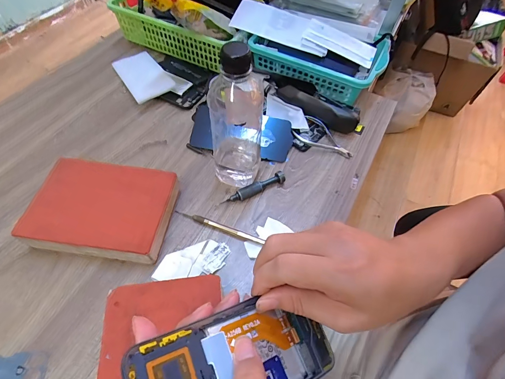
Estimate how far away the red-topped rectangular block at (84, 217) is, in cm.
36.9
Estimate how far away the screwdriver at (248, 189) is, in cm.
40.9
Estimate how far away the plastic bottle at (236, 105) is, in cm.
35.5
